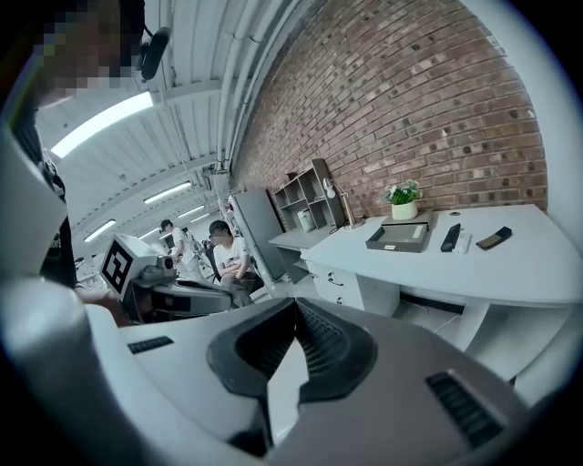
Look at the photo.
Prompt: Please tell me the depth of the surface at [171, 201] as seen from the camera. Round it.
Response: The surface at [171, 201] lies at roughly 316 cm from the camera.

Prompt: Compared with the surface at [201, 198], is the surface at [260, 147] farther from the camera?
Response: no

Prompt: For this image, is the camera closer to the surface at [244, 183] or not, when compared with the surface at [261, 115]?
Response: no

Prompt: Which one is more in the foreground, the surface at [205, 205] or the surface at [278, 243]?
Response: Of the surface at [205, 205] and the surface at [278, 243], the one in front from the camera's view is the surface at [278, 243].

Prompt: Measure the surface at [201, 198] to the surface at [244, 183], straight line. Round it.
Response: Between the surface at [201, 198] and the surface at [244, 183], the distance is 153 cm.

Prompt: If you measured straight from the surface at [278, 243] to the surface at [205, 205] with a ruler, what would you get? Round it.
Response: The distance separating the surface at [278, 243] and the surface at [205, 205] is roughly 327 cm.

